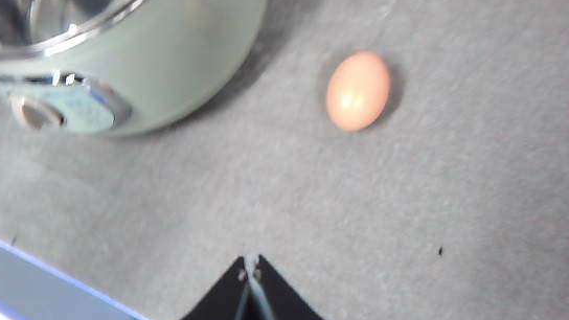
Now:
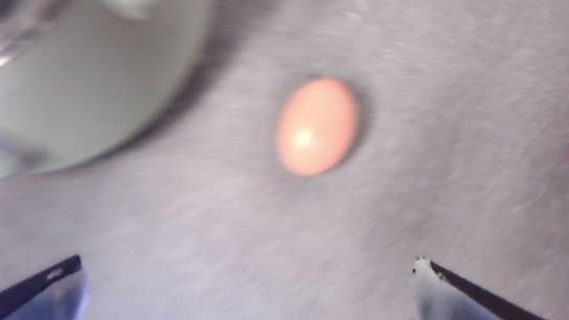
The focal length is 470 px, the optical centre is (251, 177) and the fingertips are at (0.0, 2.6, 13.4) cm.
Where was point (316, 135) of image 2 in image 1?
[358, 98]
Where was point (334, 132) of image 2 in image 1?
[373, 96]
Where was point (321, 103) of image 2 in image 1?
[362, 71]
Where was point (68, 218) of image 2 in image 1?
[146, 174]
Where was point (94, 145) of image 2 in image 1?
[171, 108]
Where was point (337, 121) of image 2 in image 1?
[375, 88]
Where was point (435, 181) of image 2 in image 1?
[460, 135]
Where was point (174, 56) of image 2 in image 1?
[237, 37]
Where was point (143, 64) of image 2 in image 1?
[215, 40]
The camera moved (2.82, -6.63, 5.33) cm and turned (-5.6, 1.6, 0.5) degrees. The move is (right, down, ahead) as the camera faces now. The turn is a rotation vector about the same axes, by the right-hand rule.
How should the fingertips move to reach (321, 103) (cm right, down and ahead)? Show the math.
In image 1: (362, 71)
Lens distortion: small
Without the rotation = (362, 71) rotated by (5.6, -1.6, -0.5) degrees = (350, 21)
Disparity in y = 21 − 103 = -82 px
Pixels from centre = 21 − 177 = -156 px
Depth = (focal length × move down − pixels from centre × move ahead) / disparity = (470 × (-6.63) − (-156) × 5.33) / (-82) = (-3116.1 − (-831.48)) / (-82) = -2284.62 / (-82) = 27.9 cm
Right of the camera = (x − centre x) × depth / focal length = (321 − 251) × 27.9 / 470 = 4.2 cm
Down from the camera = (y − centre y) × depth / focal length = (103 − 177) × 27.9 / 470 = -4.4 cm
From the fingertips = (right, down, depth) − fingertips = (4.2, -4.4, 27.9) − (0.0, 2.6, 13.4) = (4.2, -7.0, 14.5) cm
Between the fingers? no
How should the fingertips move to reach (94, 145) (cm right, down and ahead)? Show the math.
In image 1: (171, 108)
Lens distortion: small
Without the rotation = (171, 108) rotated by (5.6, -1.6, -0.5) degrees = (155, 61)
Disparity in y = 61 − 145 = -84 px
Pixels from centre = 61 − 177 = -116 px
Depth = (focal length × move down − pixels from centre × move ahead) / disparity = (470 × (-6.63) − (-116) × 5.33) / (-84) = (-3116.1 − (-618.28)) / (-84) = -2497.82 / (-84) = 29.7 cm
Right of the camera = (x − centre x) × depth / focal length = (94 − 251) × 29.7 / 470 = -9.9 cm
Down from the camera = (y − centre y) × depth / focal length = (145 − 177) × 29.7 / 470 = -2.0 cm
From the fingertips = (right, down, depth) − fingertips = (-9.9, -2.0, 29.7) − (0.0, 2.6, 13.4) = (-9.9, -4.6, 16.3) cm
Between the fingers? no
